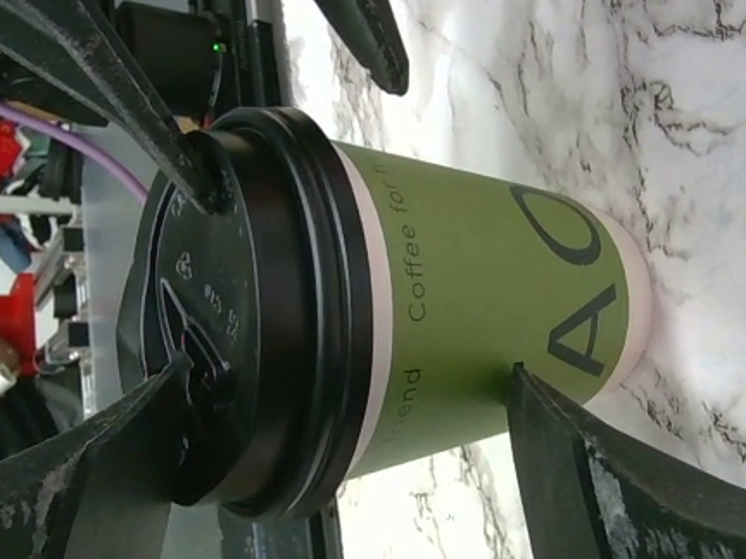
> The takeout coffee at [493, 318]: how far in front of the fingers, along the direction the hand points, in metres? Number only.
0.006
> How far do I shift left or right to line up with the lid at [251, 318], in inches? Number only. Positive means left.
+0.6
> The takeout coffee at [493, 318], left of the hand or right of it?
right
